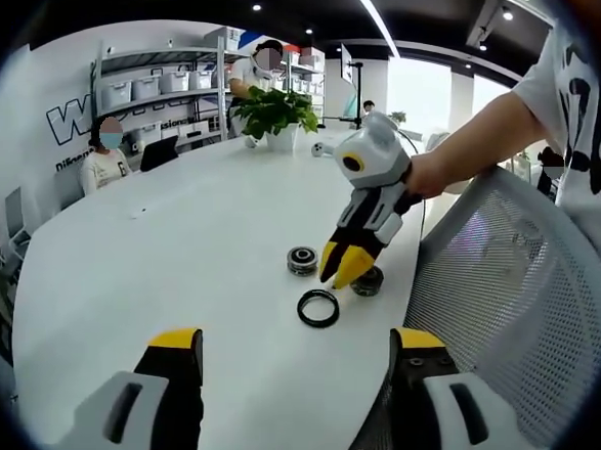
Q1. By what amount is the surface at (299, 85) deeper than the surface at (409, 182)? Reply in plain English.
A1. Along the optical axis, the surface at (299, 85) is offset behind the surface at (409, 182) by 3.174 m.

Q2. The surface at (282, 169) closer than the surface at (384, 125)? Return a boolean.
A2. False

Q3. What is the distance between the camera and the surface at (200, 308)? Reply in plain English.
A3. As far as I can tell, the surface at (200, 308) is 0.227 m from the camera.

